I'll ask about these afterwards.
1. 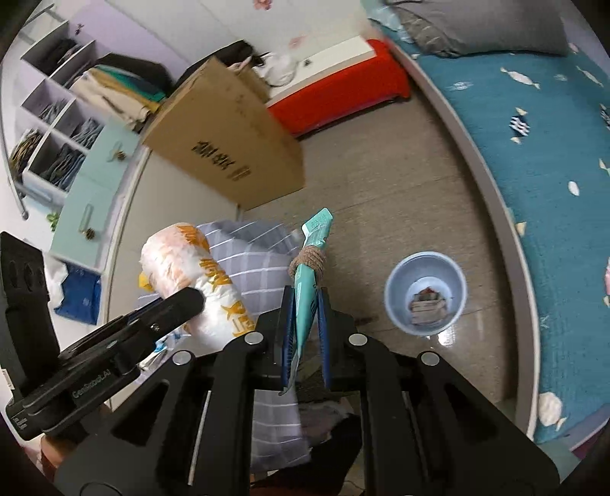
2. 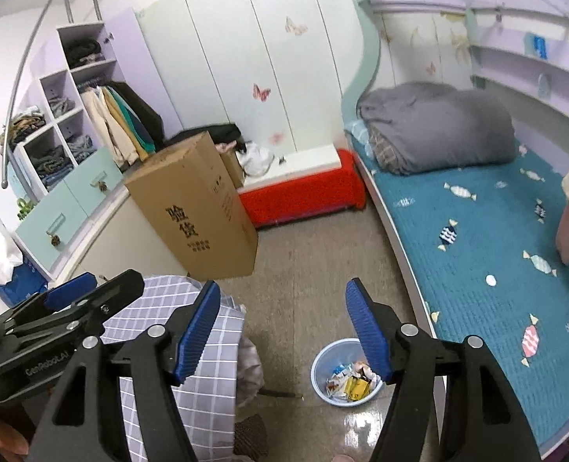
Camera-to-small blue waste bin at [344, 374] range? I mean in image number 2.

80.6cm

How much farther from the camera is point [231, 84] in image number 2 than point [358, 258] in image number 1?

34.9cm

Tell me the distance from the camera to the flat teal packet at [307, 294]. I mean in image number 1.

11.1cm

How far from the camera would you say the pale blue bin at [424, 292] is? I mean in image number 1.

76.0cm

